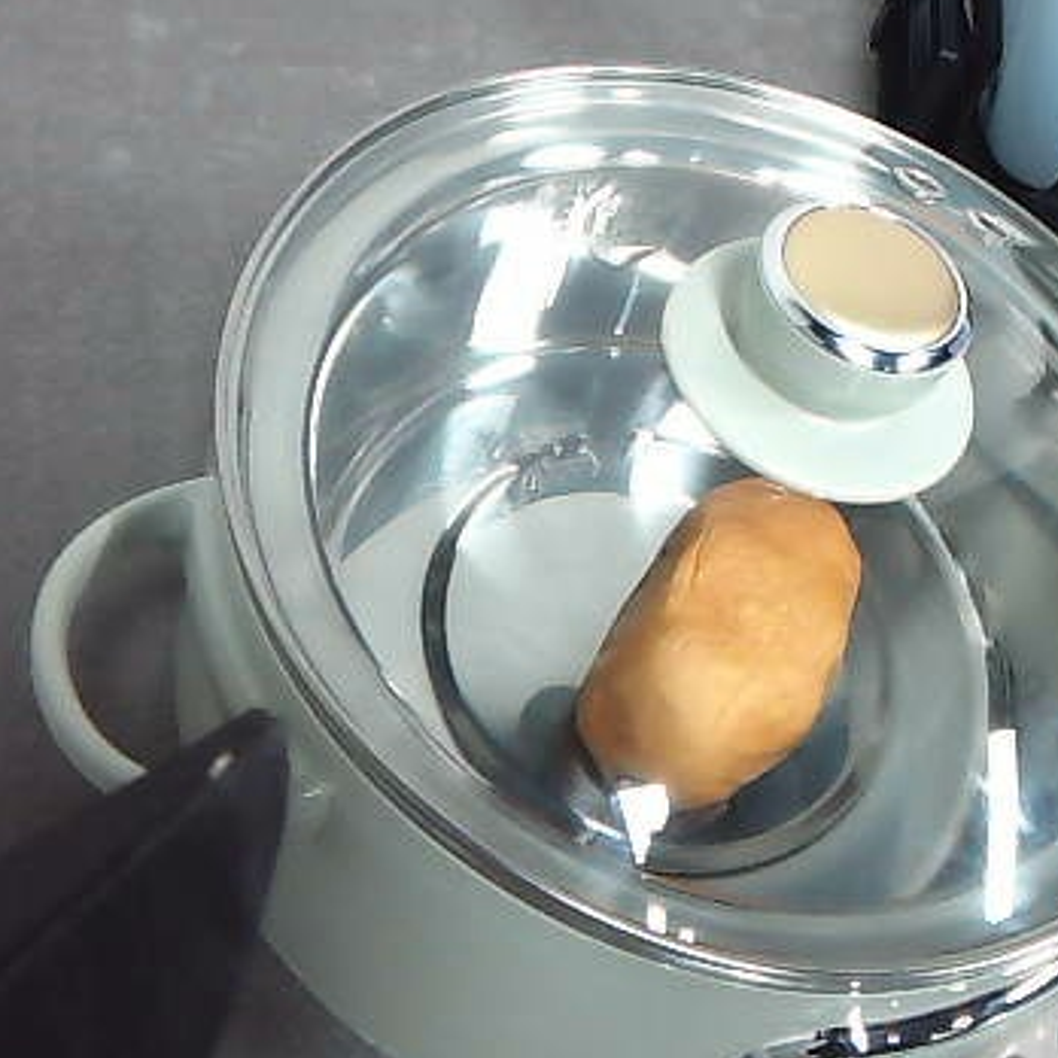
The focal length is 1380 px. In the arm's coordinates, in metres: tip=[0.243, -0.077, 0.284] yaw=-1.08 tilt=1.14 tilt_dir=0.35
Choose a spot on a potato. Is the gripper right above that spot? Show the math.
Potato: pixel (719, 639)
Going straight down, the gripper lands: below the picture
Error right in the picture ≈ 0.040 m
Error up in the picture ≈ 0.120 m
Picture right, in the arm's axes = (cos(yaw), sin(yaw)) = (cos(-1.08), sin(-1.08)) = (0.471, -0.882)
Picture up, in the arm's axes = (-sin(yaw), cos(yaw)) = (0.882, 0.471)
Move = error right × picture right + error up × picture up = 0.040 × (0.471, -0.882) + 0.120 × (0.882, 0.471) = (0.125, 0.021) m
Goal = tip + move = (0.243, -0.077) + (0.125, 0.021) = (0.368, -0.056) m
Distance to move = √(0.125² + 0.021²) = 0.127 m
Lined up (within 0.02 m)? 0.127 ≥ 0.02, so no
